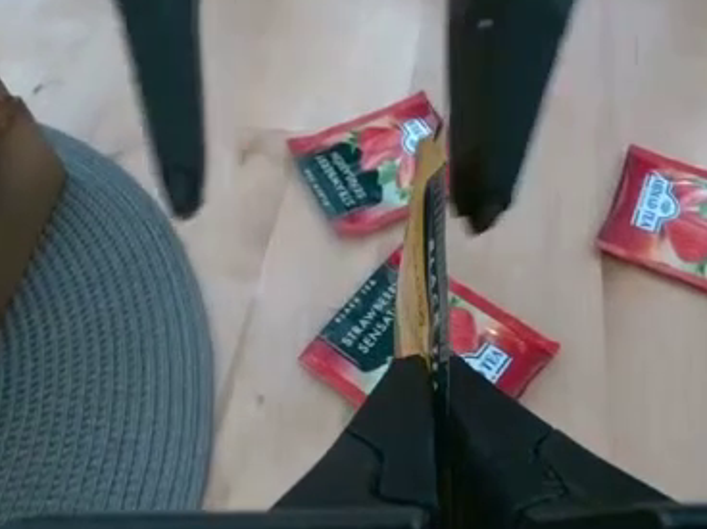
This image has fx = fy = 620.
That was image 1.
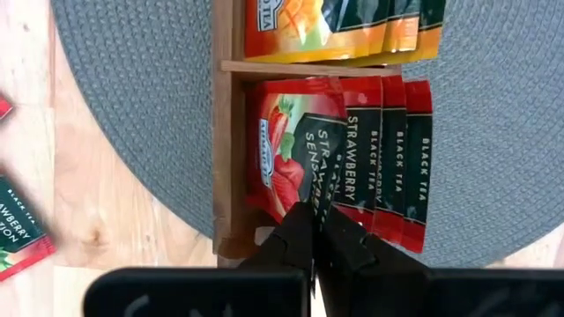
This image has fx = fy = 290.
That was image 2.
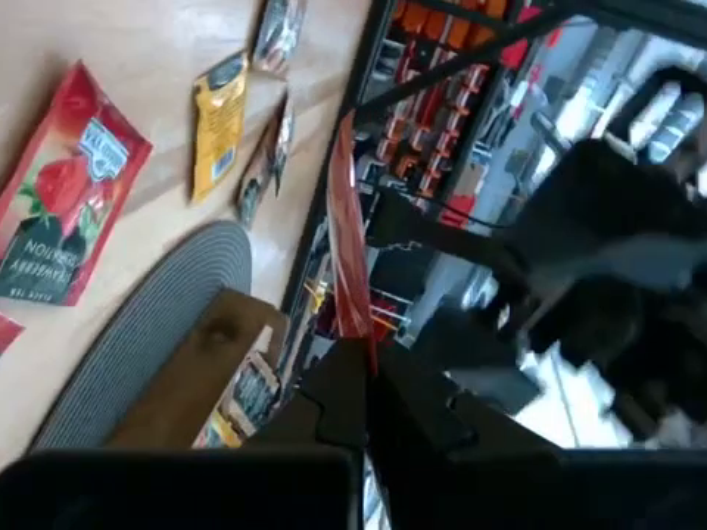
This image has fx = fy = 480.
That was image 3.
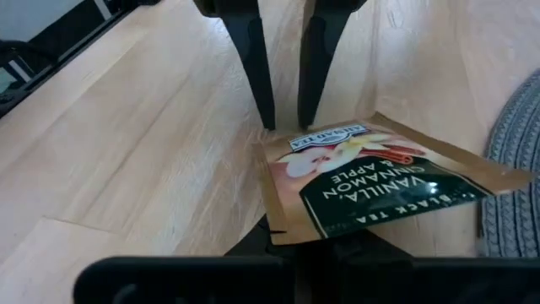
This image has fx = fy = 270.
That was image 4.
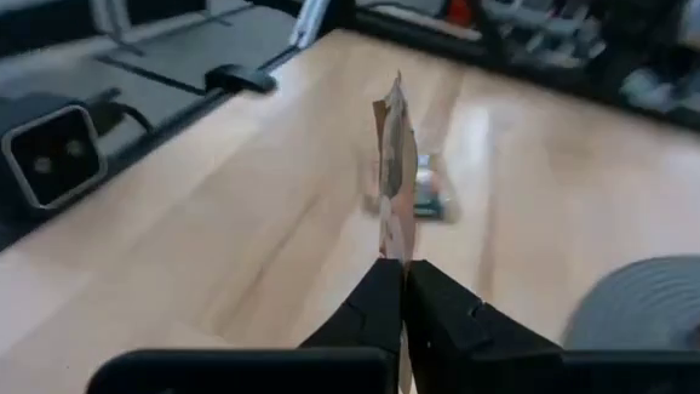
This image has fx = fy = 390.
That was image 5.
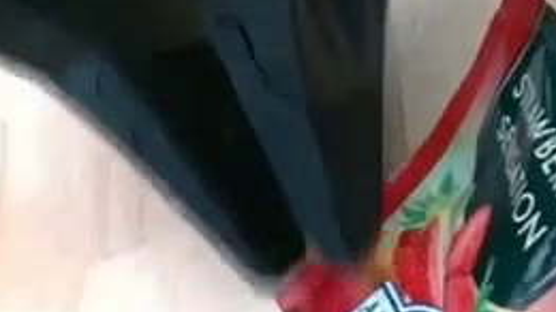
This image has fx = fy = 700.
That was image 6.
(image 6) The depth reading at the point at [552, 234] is 8.9 centimetres.
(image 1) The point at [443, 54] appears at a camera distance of 33.6 centimetres.
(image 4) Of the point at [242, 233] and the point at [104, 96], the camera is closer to the point at [242, 233].
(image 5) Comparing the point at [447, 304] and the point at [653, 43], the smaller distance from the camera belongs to the point at [447, 304].
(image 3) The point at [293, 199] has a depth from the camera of 59.0 centimetres.
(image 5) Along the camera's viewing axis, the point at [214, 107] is 32.3 centimetres out.
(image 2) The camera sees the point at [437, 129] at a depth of 17.6 centimetres.
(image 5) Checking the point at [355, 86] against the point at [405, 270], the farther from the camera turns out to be the point at [355, 86].
